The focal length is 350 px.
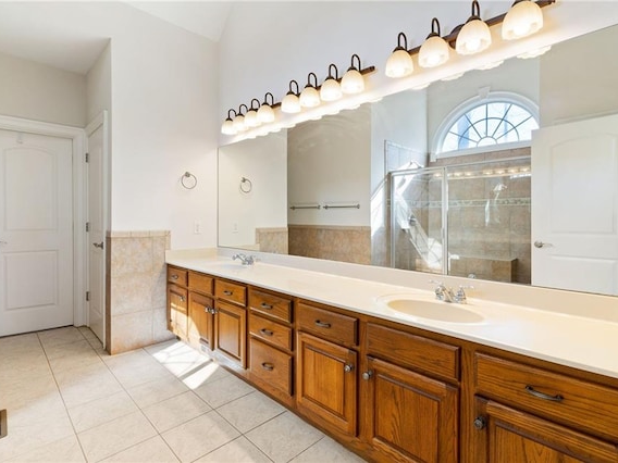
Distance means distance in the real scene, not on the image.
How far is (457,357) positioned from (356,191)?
53.3 inches

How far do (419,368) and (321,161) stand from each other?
1.72m

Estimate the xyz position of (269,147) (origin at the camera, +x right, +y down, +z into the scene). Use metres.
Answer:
(-0.35, -0.74, 3.06)

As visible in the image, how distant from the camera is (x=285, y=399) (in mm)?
2021

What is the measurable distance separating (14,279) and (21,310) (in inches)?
12.4

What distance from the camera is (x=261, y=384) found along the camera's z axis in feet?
7.18

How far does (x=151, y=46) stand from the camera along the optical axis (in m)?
3.09

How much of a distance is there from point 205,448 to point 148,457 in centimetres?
27

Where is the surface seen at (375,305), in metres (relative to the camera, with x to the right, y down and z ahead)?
(0.31, 0.35, 1.61)

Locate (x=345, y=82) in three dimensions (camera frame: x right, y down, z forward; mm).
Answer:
(227, -931, 2159)

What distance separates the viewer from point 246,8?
122 inches

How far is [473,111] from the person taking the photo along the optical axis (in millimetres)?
1836

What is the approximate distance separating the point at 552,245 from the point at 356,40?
163 cm

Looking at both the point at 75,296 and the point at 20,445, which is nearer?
the point at 20,445

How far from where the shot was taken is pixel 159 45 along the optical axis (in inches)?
123

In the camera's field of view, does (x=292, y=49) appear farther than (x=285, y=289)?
Yes

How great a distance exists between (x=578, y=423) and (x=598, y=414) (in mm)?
64

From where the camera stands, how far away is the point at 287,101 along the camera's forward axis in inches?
100

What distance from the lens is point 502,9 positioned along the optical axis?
1583 millimetres

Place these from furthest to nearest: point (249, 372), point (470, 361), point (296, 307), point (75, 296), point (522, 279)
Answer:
1. point (75, 296)
2. point (249, 372)
3. point (296, 307)
4. point (522, 279)
5. point (470, 361)

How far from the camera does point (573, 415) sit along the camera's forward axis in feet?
3.36

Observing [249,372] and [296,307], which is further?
[249,372]

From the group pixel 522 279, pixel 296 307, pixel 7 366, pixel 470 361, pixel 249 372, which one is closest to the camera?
pixel 470 361
